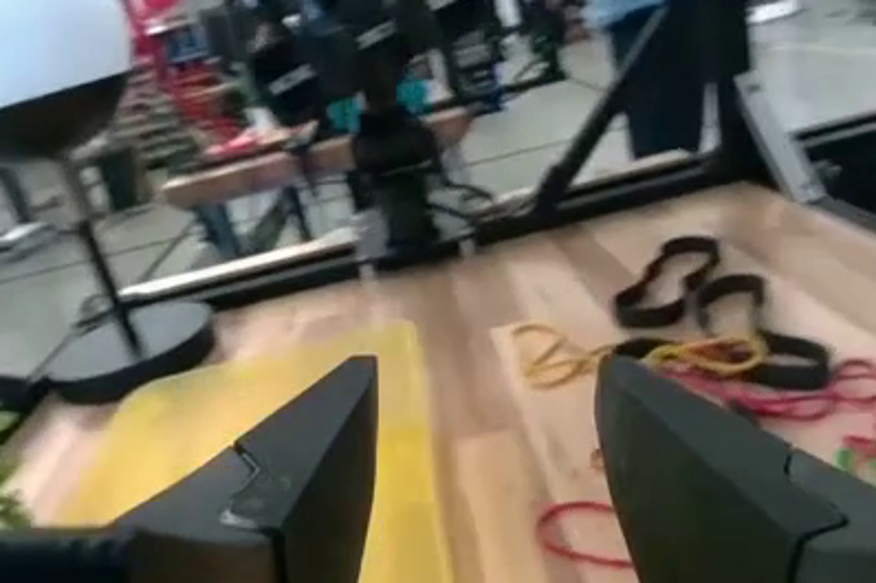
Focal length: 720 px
is the translucent yellow bin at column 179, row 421 left of the jaws
Answer: yes
Ignoring left-right and up-down, how far ahead of the fingers along the gripper's axis is the translucent yellow bin?
Answer: About 30.0 centimeters, forward only.
From the end effector's own viewpoint, up or down to point at the translucent yellow bin?
Answer: Down, in its own frame.
